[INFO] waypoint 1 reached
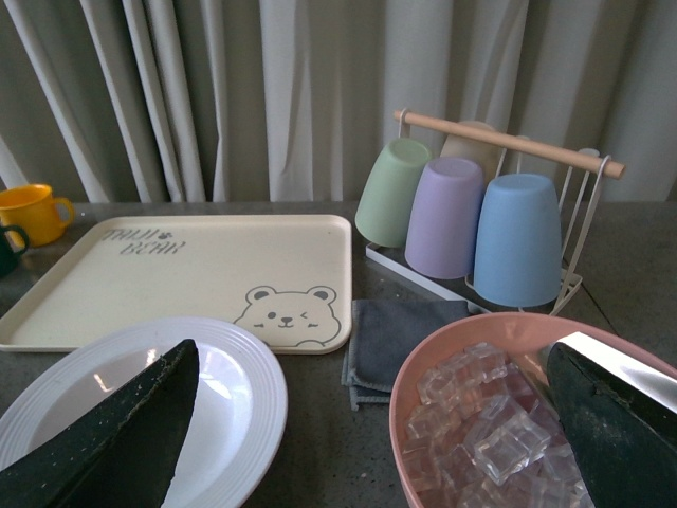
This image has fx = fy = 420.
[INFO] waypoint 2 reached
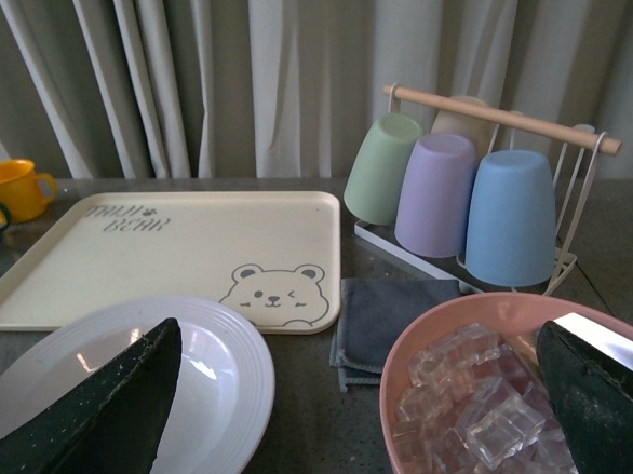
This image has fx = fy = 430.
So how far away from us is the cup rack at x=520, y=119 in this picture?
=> 40 centimeters.
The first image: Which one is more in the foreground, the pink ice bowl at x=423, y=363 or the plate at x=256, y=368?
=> The pink ice bowl.
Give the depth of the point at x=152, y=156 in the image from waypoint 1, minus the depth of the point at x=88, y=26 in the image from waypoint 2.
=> 10 centimeters.
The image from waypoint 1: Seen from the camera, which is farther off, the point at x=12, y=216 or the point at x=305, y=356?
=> The point at x=12, y=216.
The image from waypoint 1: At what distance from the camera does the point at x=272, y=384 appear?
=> 34 centimeters.
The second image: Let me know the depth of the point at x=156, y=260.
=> 52 centimeters.
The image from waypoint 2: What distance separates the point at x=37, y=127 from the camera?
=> 69 centimeters.
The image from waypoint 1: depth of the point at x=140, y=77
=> 60 centimeters.
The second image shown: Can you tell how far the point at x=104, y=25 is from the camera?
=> 57 centimeters.
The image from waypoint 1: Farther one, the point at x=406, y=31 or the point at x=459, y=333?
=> The point at x=406, y=31.
